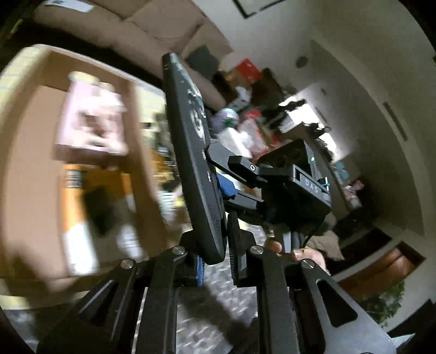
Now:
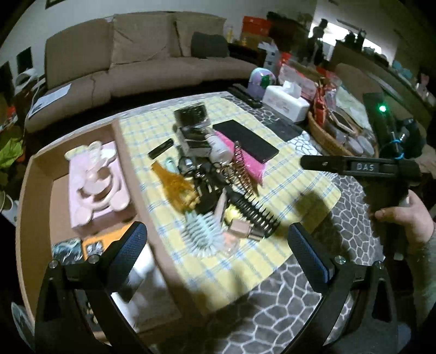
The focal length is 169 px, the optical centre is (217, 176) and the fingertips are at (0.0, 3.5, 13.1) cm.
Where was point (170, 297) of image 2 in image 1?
[138, 243]
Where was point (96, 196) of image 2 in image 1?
[98, 131]
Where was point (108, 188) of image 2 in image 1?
[108, 130]
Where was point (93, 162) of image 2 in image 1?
[103, 100]
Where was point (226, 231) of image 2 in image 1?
[175, 211]
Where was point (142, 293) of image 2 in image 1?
[115, 232]
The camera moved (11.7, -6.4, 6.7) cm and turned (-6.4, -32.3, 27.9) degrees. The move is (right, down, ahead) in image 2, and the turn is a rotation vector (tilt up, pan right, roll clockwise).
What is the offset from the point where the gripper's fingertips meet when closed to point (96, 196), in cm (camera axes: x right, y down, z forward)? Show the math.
Match in image 1: (98, 131)
Lens distortion: large, but it mostly cancels out here
With the camera's turn undone = (98, 131) rotated by (6.4, 32.3, -27.9) degrees = (195, 152)
Shift in x = 195 - 96 = 99 px
Pixels from centre = 195 - 217 = -22 px
Depth = (focal length × move right - pixels from centre × move ahead) / shift = (169 × 11.7 - (-22) × 6.7) / 99 = (1977.3 - (-147.4)) / 99 = 2124.7 / 99 = 21.5 cm
Right of the camera ≈ -18.9 cm
Down from the camera ≈ 3.1 cm
From the fingertips = (right, down, depth) - fingertips = (-18.9, 3.1, 21.5) - (0.0, 3.5, 13.1) = (-18.9, -0.4, 8.4) cm
Between the fingers? no
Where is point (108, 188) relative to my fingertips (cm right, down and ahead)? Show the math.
Match in image 1: (108, 130)
Lens distortion: large, but it mostly cancels out here
With the camera's turn undone = (108, 130) rotated by (6.4, 32.3, -27.9) degrees = (201, 147)
Shift in x = 201 - 108 = 93 px
Pixels from centre = 201 - 217 = -16 px
Depth = (focal length × move right - pixels from centre × move ahead) / shift = (169 × 11.7 - (-16) × 6.7) / 93 = (1977.3 - (-107.2)) / 93 = 2084.5 / 93 = 22.4 cm
Right of the camera ≈ -17.0 cm
Down from the camera ≈ 1.9 cm
From the fingertips = (right, down, depth) - fingertips = (-17.0, 1.9, 22.4) - (0.0, 3.5, 13.1) = (-17.0, -1.6, 9.3) cm
Between the fingers? no
